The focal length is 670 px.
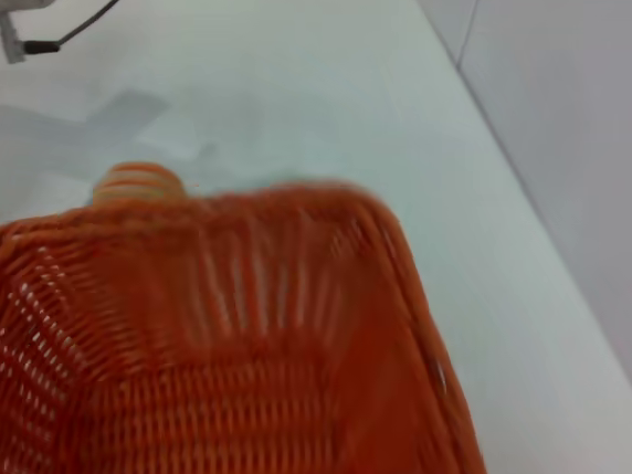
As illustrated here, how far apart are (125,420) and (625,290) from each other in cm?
29.4

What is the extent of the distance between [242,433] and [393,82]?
402 millimetres

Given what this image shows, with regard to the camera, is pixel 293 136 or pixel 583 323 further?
pixel 293 136

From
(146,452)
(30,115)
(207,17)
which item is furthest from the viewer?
(207,17)

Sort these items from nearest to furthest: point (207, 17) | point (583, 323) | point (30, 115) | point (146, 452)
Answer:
point (146, 452), point (583, 323), point (30, 115), point (207, 17)

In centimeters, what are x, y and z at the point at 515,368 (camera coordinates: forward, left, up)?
(40.4, -12.0, -7.9)

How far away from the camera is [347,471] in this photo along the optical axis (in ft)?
1.135

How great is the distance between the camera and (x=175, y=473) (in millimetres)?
333

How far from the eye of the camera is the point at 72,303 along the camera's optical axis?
0.349 meters

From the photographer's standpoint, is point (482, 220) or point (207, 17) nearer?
point (482, 220)

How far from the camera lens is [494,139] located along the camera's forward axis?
0.580 metres

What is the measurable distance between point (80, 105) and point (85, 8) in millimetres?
181

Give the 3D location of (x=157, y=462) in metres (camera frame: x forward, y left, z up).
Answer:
(0.337, 0.080, -0.113)

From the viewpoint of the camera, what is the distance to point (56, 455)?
331mm

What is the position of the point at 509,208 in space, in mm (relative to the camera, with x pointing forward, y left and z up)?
(515, -148, 22)

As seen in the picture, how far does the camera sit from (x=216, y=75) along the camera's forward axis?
0.619 metres

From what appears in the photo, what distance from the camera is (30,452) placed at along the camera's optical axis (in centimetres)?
31.8

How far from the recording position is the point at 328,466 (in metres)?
0.346

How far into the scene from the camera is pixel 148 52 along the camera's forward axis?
63.5cm

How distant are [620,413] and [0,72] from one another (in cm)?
54.4

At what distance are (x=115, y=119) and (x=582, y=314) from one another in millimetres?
383

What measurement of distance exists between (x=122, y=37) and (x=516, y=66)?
369 mm

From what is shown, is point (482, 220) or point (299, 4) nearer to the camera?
point (482, 220)
